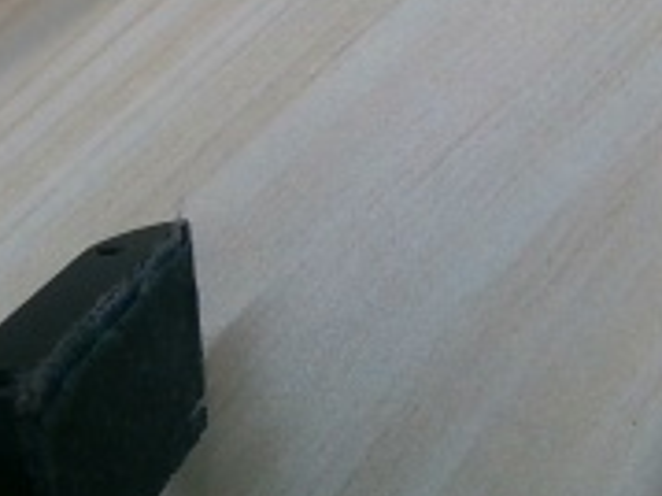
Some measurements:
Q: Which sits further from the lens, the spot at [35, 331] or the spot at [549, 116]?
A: The spot at [549, 116]
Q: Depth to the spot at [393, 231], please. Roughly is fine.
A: 11 centimetres
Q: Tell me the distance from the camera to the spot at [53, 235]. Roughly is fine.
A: 12 centimetres
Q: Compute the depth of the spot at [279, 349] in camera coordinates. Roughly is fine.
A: 11 centimetres
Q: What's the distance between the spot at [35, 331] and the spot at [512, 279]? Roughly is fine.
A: 6 centimetres
